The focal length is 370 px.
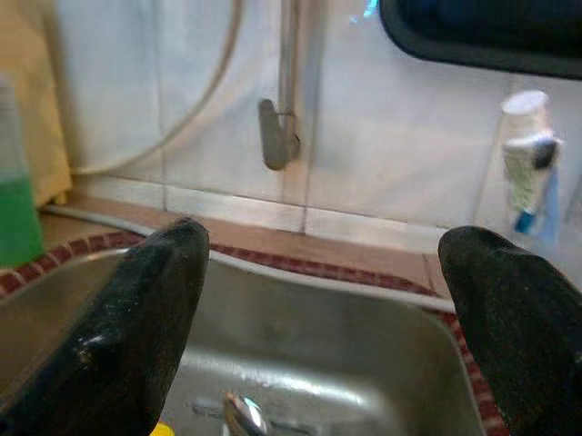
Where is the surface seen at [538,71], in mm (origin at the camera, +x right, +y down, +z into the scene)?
(233, -134, 342)

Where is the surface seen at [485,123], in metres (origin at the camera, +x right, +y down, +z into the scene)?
(0.202, -0.094, 0.378)

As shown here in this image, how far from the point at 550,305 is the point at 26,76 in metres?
0.48

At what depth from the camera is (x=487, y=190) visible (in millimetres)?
400

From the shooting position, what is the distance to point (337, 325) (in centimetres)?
38.6

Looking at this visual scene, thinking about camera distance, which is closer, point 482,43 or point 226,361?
point 482,43

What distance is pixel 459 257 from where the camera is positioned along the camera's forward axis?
0.09 m

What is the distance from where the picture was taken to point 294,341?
0.41m

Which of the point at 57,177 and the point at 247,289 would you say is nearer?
the point at 247,289

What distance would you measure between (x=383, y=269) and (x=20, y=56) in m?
0.44

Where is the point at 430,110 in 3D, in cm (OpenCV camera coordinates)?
(14.7, -10.9, 38.5)

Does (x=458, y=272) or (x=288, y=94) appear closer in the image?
(x=458, y=272)

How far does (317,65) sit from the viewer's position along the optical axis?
0.39m

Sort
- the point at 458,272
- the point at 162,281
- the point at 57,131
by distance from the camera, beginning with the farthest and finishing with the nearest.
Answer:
1. the point at 57,131
2. the point at 458,272
3. the point at 162,281

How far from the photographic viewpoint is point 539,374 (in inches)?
2.47

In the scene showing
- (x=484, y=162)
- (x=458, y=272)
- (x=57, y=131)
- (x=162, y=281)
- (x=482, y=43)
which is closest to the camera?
(x=162, y=281)

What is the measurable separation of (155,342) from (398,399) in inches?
14.44

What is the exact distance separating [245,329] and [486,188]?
0.31m

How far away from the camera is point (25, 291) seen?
336 millimetres

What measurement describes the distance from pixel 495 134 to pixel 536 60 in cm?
7.7

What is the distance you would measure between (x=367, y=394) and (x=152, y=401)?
1.238ft

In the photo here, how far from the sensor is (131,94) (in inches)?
17.44

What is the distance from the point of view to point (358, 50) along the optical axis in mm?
378
